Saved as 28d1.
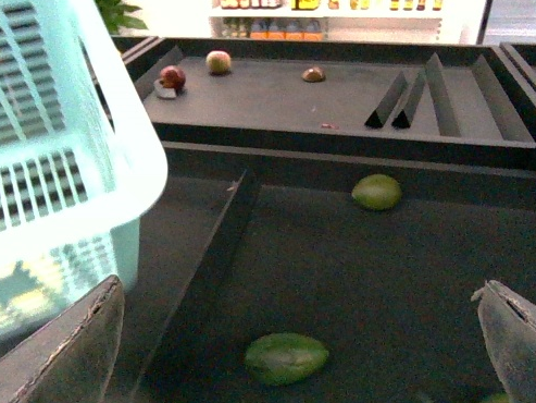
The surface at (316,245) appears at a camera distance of 0.752 m.
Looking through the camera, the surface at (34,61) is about 0.396 m away.
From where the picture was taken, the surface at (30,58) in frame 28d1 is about 0.394 m away.
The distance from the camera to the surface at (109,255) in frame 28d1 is 0.297 m.
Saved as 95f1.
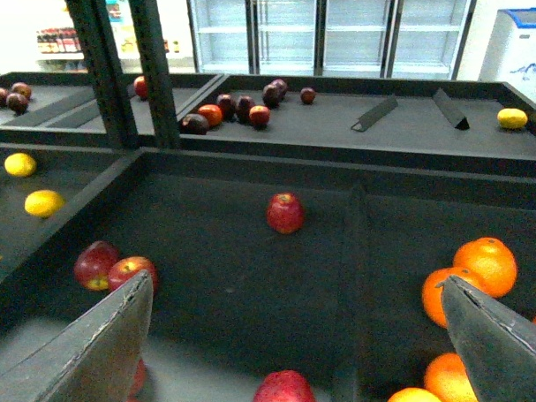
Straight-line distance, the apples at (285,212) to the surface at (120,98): 0.575 m.
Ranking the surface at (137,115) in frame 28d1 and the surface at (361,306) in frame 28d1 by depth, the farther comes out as the surface at (361,306) in frame 28d1.
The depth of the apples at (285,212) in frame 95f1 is 0.730 m.
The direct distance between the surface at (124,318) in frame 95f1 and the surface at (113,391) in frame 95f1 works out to 0.016 m.
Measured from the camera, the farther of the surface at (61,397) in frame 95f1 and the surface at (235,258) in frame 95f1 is the surface at (235,258) in frame 95f1.
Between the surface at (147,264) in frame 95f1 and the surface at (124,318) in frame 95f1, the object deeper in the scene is the surface at (147,264) in frame 95f1.
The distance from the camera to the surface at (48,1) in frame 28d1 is 0.364 m.
